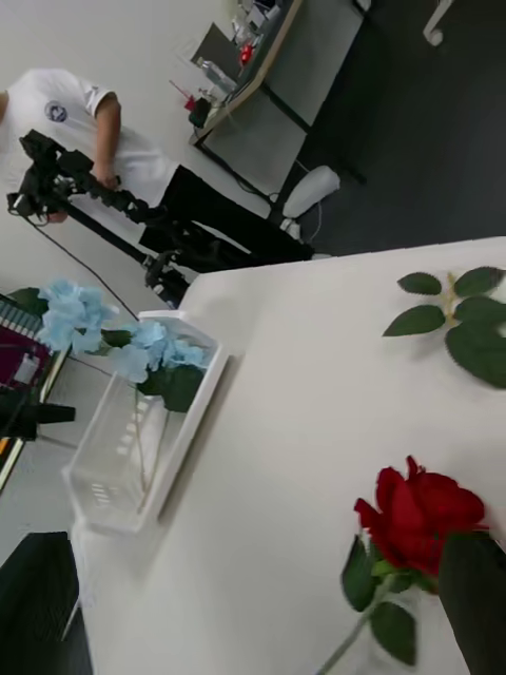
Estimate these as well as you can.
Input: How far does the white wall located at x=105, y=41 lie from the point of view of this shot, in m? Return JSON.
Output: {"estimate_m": 2.1}
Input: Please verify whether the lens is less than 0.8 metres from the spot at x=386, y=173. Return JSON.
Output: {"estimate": false}
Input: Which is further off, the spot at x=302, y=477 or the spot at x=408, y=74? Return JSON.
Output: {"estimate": "spot at x=408, y=74"}
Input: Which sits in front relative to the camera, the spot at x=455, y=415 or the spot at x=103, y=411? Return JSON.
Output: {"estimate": "spot at x=455, y=415"}
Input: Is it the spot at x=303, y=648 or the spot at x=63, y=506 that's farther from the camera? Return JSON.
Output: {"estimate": "spot at x=63, y=506"}
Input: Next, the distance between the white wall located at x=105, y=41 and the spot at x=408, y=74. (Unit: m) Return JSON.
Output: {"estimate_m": 1.6}
